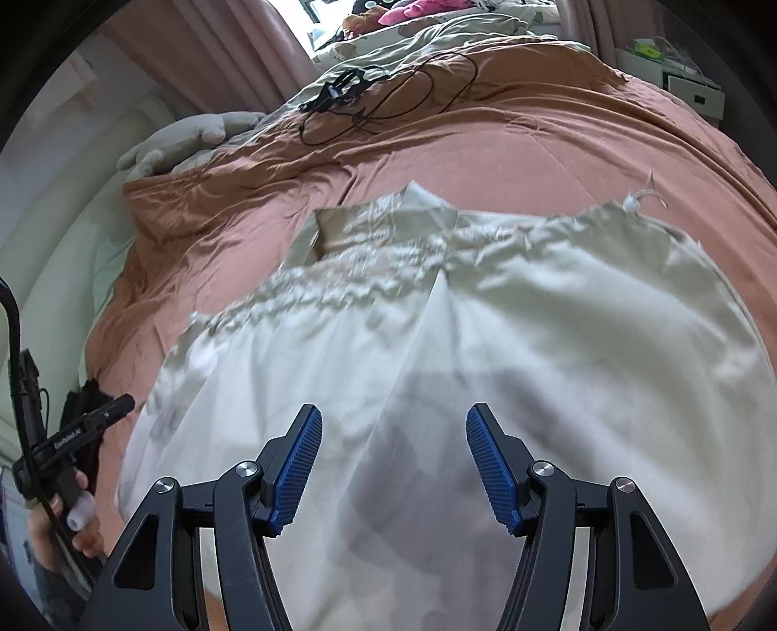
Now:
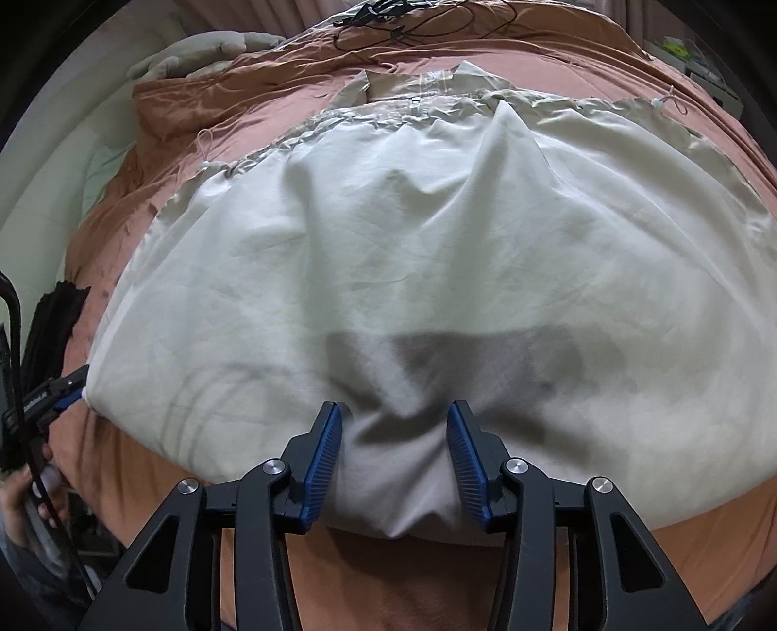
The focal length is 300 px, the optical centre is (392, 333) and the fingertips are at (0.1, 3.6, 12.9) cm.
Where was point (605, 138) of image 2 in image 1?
[553, 301]
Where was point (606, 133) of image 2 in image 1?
[555, 294]
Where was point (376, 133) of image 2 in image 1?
[321, 320]
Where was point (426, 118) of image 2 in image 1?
[367, 293]
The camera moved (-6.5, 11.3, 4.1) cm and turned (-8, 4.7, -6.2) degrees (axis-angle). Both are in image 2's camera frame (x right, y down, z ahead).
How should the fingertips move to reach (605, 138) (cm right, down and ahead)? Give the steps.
In image 1: (553, 301)
Lens distortion: too large to triangulate
Estimated depth: about 14.9 cm
Right of the camera: about 16.6 cm
Down from the camera: about -15.2 cm
Offset = (right, down, depth) - fingertips = (16.6, -15.2, 14.9) - (0.1, 3.6, 12.9) = (16.5, -18.8, 2.0) cm
Between the fingers? no
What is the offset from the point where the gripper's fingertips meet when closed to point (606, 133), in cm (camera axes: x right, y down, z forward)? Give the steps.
In image 1: (555, 294)
Lens distortion: too large to triangulate
Estimated depth: about 14.9 cm
Right of the camera: about 17.0 cm
Down from the camera: about -15.8 cm
Offset = (right, down, depth) - fingertips = (17.0, -15.8, 14.9) - (0.1, 3.6, 12.9) = (16.9, -19.4, 2.0) cm
Between the fingers? no
